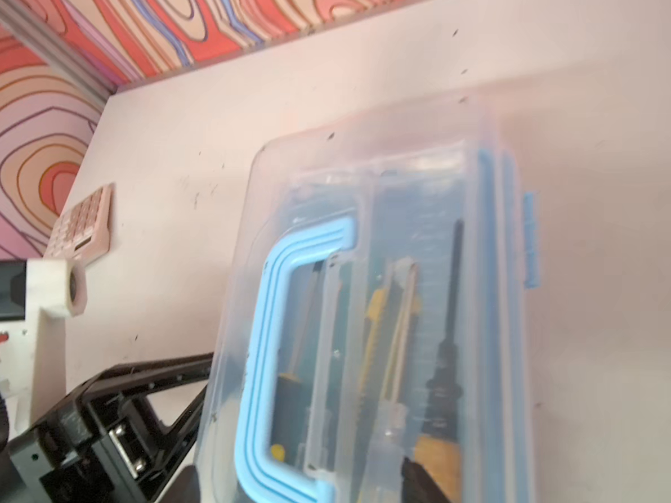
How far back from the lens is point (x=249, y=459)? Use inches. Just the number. 7
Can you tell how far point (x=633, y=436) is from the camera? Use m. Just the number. 0.22
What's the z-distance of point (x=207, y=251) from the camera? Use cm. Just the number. 41
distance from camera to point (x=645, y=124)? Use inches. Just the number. 11
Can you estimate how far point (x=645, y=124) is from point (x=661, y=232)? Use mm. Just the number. 75
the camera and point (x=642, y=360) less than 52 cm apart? Yes
